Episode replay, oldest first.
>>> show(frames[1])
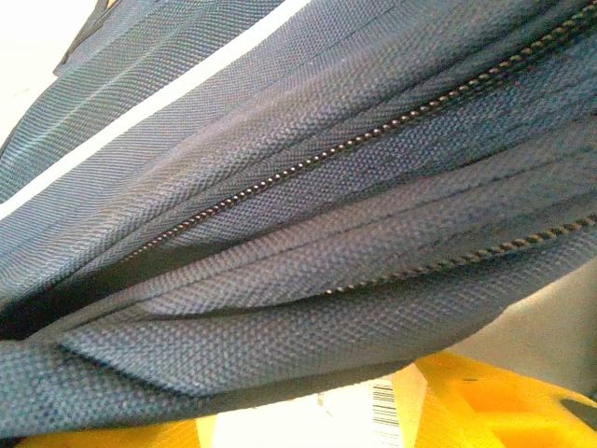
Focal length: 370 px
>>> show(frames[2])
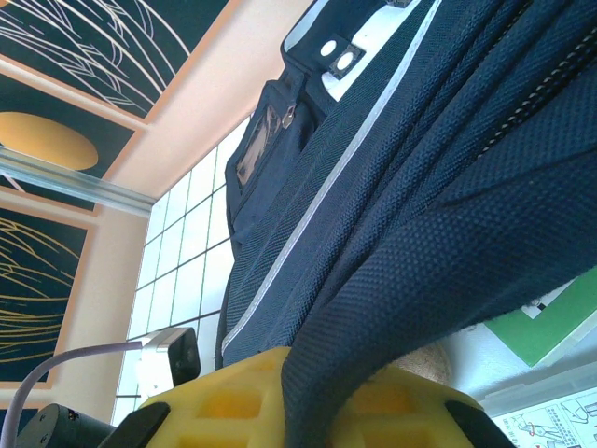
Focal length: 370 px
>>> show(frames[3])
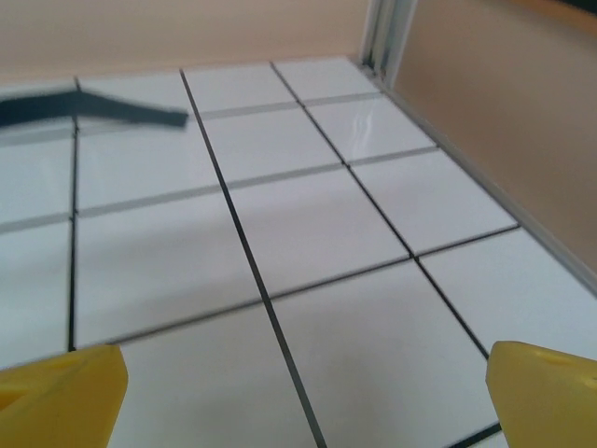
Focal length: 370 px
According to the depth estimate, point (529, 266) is twenty-four centimetres from the camera.
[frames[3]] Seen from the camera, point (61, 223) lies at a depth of twenty-three centimetres.
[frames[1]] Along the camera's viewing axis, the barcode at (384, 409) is sixteen centimetres out.
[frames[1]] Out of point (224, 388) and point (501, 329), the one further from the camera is point (501, 329).
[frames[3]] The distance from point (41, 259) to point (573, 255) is thirty-five centimetres.
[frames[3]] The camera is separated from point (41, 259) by twenty-one centimetres.
